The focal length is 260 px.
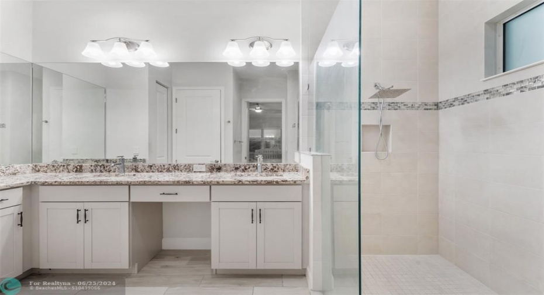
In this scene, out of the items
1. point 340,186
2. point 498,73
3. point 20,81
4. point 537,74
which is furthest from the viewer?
point 20,81

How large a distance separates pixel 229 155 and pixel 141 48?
1.31 meters

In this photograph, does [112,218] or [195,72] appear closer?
[112,218]

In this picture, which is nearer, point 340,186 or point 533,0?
point 340,186

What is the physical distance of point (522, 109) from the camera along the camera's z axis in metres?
1.61

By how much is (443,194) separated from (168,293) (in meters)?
2.47

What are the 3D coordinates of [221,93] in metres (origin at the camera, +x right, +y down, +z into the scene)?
(-0.48, -0.52, 2.44)

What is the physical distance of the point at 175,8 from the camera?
7.99 feet

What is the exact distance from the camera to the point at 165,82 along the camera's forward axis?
8.00 feet

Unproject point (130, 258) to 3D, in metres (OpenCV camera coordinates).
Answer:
(-1.08, 0.85, 1.96)

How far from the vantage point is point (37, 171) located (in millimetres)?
2439

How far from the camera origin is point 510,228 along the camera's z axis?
5.54ft

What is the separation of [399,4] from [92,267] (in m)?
3.48

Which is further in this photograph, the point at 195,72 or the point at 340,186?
the point at 195,72

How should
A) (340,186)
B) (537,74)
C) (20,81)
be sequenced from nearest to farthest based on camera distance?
1. (340,186)
2. (537,74)
3. (20,81)

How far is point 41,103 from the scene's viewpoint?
2.43m

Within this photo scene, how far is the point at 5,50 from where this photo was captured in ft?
7.46

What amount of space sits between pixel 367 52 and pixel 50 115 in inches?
122

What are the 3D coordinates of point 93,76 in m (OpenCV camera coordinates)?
(-1.71, -0.68, 2.44)

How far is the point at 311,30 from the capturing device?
6.22 feet

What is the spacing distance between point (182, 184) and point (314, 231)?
3.41 ft

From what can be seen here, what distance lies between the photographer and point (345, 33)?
3.43ft

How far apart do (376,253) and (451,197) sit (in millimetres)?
840
